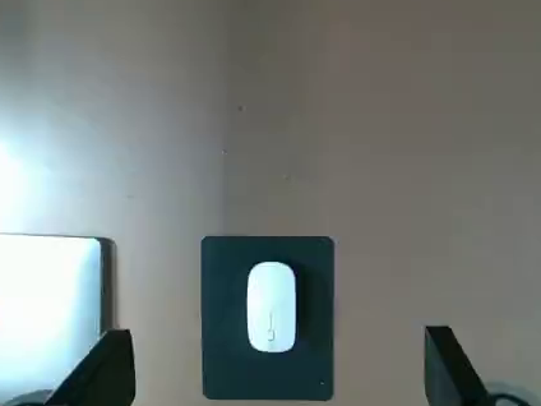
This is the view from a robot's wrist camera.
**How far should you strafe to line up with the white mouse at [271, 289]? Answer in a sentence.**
Taken left-right from the claw, the white mouse at [271, 289] is located 3.9 cm to the left.

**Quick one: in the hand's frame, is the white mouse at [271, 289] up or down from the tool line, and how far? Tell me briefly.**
Move 14.7 cm down.

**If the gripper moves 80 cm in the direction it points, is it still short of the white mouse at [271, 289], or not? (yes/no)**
No

